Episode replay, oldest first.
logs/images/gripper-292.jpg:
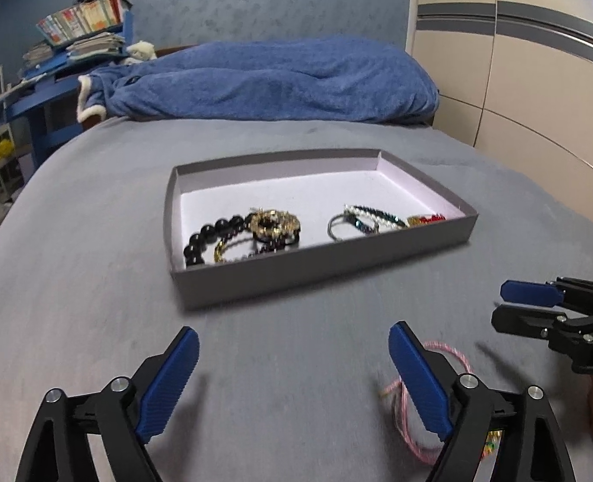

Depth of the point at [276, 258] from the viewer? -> around 0.16m
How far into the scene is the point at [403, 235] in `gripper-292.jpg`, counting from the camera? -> around 0.20m
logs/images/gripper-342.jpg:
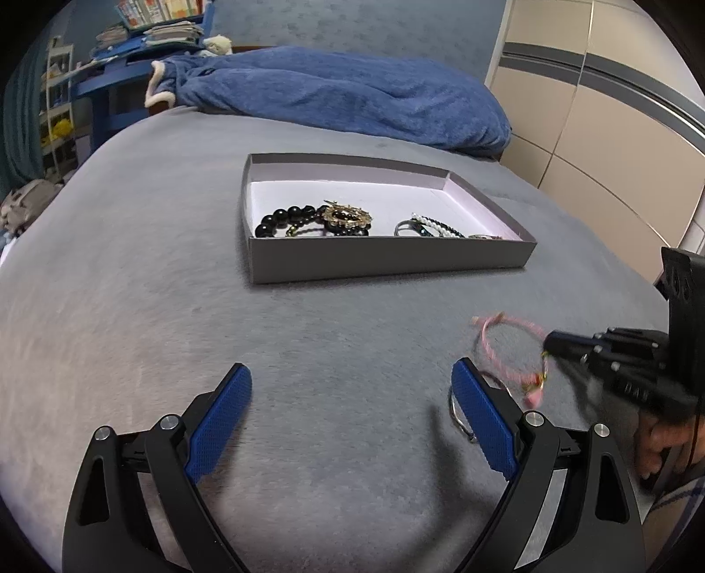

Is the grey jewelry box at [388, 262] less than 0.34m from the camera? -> yes
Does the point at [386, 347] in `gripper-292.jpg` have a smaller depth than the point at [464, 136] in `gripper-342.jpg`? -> yes
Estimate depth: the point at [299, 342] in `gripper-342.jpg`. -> around 0.15m
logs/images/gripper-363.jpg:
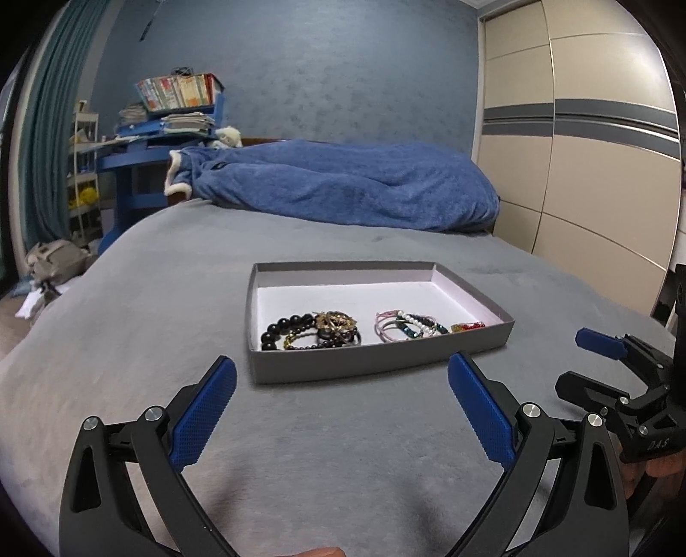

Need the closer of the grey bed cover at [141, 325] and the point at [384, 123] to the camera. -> the grey bed cover at [141, 325]
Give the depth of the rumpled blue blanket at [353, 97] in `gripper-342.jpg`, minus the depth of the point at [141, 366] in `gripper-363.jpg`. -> 0.58m
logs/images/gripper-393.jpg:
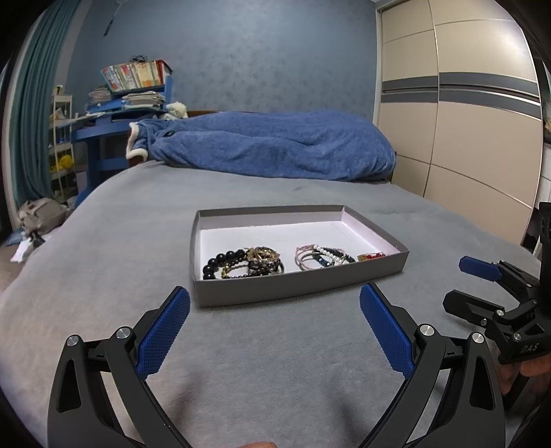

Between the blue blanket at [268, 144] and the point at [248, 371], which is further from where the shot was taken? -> the blue blanket at [268, 144]
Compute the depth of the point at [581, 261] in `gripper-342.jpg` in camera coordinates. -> around 0.37m
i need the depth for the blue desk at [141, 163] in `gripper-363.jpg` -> around 1.00m
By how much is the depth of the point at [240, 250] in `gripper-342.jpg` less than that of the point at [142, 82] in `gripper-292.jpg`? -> 0.51m
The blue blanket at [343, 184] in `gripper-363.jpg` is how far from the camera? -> around 0.96m
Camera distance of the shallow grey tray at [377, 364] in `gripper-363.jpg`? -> around 0.22m
